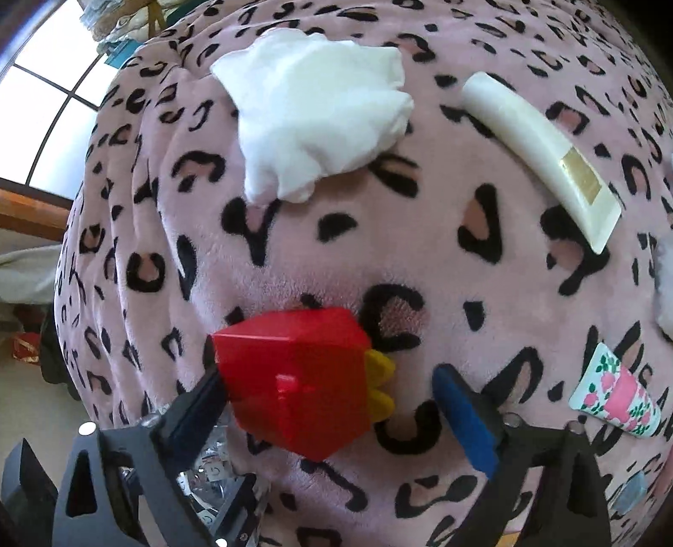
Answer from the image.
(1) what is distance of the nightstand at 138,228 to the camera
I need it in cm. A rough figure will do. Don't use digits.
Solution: nightstand not found
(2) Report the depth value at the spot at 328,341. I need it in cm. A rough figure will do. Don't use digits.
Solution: eight centimetres
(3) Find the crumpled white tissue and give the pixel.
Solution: 315,112
